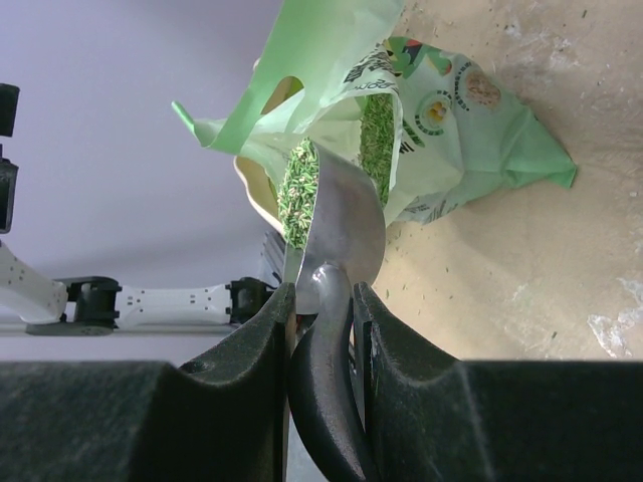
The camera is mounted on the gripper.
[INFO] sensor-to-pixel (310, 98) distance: 29 cm
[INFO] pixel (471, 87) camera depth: 34 cm
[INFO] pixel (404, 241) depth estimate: 53 cm
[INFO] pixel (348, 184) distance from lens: 18 cm
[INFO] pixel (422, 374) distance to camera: 7 cm
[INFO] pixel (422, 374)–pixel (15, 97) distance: 43 cm
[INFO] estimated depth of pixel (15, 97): 34 cm
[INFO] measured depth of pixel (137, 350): 113 cm
